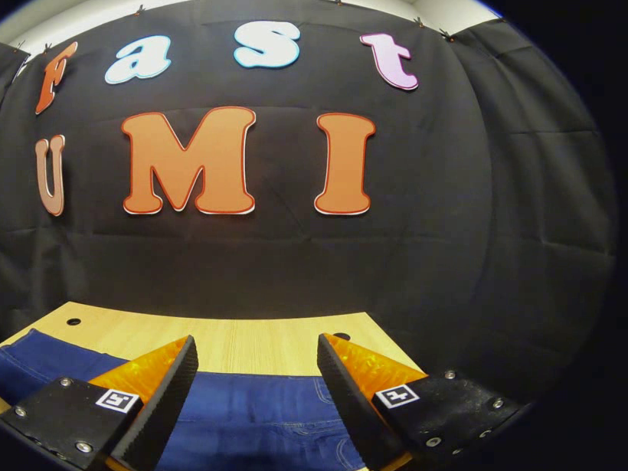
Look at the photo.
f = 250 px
Which is the more distant of the table at (249, 344) and pixel (433, 99)?
pixel (433, 99)
Range to pixel (271, 245)? Give it in cm. Leave out the unit.
56.7
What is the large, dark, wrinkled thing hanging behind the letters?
A black cloth backdrop.
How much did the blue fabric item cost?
The photo can't show that.
From this vantage point, how far off is pixel (68, 326)? Give it in cm. Leave out the unit.
35.8
What distance is pixel (405, 154) from the camera at? Give it in cm. Leave out the unit.
61.6
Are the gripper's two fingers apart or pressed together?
The two fingers are apart, with a wide gap between them.
